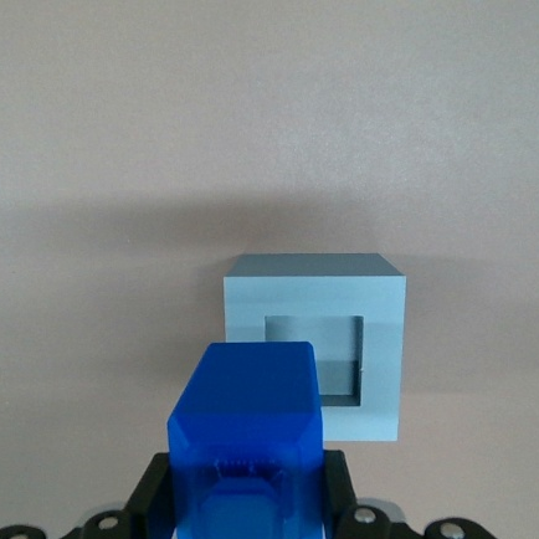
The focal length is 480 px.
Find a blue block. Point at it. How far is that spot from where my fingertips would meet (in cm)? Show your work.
Where the fingertips would meet: at (252, 463), depth ~ 15.5 cm
Blue block: at (245, 431), depth ~ 13.9 cm
Ahead = object depth - fingertip depth = 13.9 - 15.5 = -1.6 cm
Right of the fingertips ~ -0.1 cm
Down from the fingertips ~ -1.5 cm
Total distance = sqrt(ahead**2 + right**2 + down**2) = sqrt((-1.6)**2 + (-0.1)**2 + (-1.5)**2) = 2.2 cm
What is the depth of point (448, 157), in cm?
29.6
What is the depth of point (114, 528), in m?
0.105
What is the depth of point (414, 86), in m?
0.287
